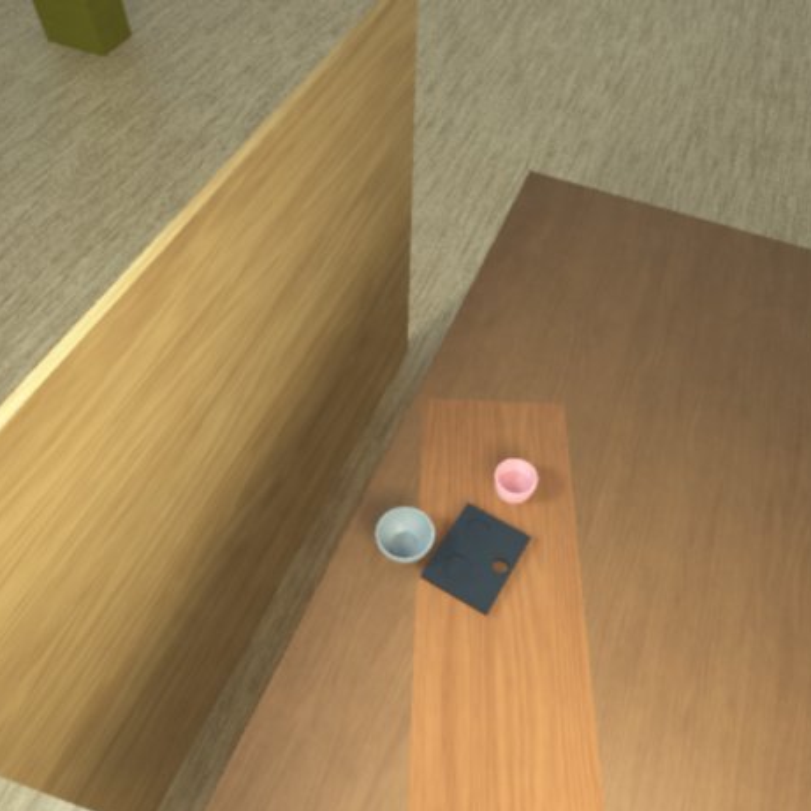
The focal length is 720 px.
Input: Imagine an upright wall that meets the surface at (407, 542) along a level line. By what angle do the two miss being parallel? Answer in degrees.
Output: 88
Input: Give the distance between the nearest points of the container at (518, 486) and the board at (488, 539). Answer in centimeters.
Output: 3.8
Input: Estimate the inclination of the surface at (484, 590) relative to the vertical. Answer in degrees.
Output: 89
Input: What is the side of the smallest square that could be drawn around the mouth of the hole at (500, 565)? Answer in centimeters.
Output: 2.4
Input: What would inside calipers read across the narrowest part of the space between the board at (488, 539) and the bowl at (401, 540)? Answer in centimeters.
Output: 1.3
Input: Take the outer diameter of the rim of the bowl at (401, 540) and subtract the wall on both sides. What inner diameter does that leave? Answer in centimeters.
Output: 8.3
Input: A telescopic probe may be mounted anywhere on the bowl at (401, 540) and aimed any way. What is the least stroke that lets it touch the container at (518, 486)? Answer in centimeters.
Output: 13.0
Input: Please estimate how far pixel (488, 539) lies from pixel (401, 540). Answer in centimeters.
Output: 13.6
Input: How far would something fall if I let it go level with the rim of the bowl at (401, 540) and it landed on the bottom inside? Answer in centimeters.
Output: 3.9
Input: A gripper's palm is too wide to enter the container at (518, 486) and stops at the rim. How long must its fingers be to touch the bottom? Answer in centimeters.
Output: 2.8
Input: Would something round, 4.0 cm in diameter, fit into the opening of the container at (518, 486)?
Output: Yes.
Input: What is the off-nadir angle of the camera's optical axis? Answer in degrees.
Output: 36
